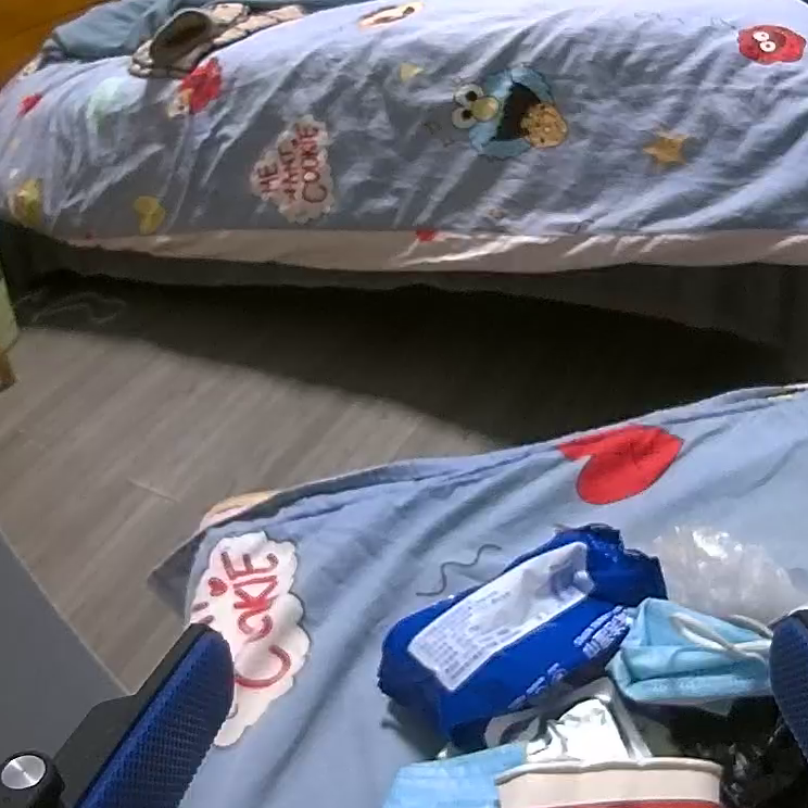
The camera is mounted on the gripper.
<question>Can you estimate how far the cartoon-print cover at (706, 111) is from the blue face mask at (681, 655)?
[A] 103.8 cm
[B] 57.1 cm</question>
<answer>[B]</answer>
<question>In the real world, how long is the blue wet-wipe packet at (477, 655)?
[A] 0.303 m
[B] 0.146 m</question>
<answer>[B]</answer>
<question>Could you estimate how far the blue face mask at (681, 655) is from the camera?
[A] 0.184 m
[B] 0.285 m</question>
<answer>[B]</answer>
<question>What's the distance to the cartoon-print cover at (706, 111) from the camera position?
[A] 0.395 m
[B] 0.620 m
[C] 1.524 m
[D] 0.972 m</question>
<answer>[B]</answer>
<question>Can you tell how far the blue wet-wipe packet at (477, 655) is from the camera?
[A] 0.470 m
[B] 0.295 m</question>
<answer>[B]</answer>
